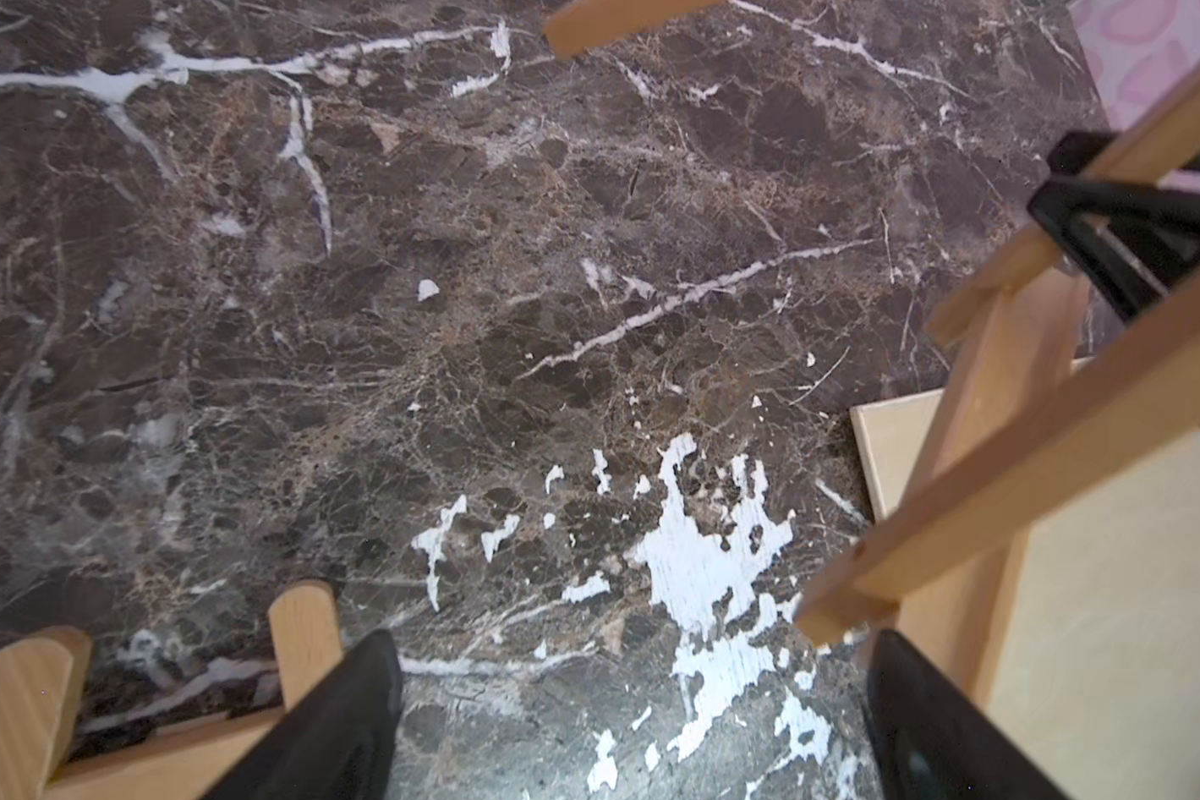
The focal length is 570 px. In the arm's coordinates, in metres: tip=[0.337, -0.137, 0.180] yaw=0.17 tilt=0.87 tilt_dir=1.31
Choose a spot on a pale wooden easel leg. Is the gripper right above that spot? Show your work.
Pale wooden easel leg: pixel (38, 670)
Where the gripper would land: (456, 576)
Gap right in the image ≈ -0.120 m
Gap up in the image ≈ -0.017 m
Image right, in the arm's axes = (cos(yaw), sin(yaw)) = (cos(0.17), sin(0.17)) = (0.986, 0.169)
Image up, in the arm's axes = (-sin(yaw), cos(yaw)) = (-0.169, 0.986)
Move = gap right · image right + gap up · image up = -0.120 · (0.986, 0.169) + (-0.017) · (-0.169, 0.986) = (-0.115, -0.037) m
Target = tip + move = (0.337, -0.137) + (-0.115, -0.037) = (0.222, -0.174) m
Distance to move = √((-0.115)² + (-0.037)²) = 0.121 m
Lined up (within 0.02 m)? 0.121 ≥ 0.02, so no
